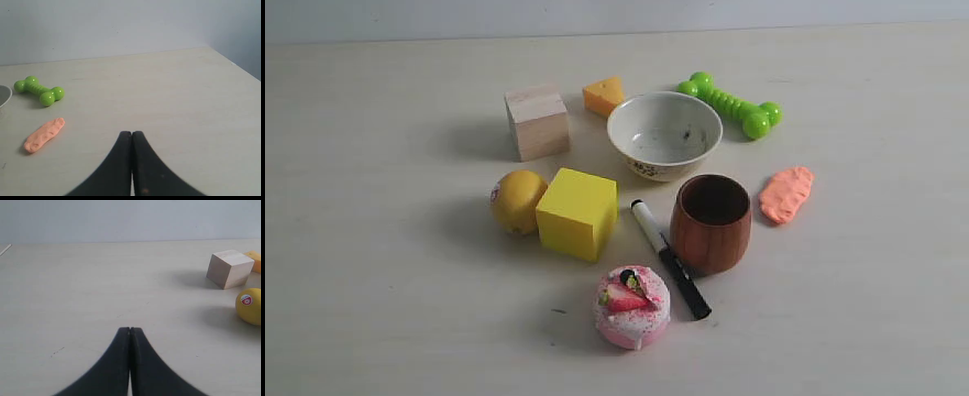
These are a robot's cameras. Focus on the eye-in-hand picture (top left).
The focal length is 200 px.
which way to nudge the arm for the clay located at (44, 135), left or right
Left
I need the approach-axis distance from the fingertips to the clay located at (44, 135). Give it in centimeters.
Approx. 21.5 centimeters
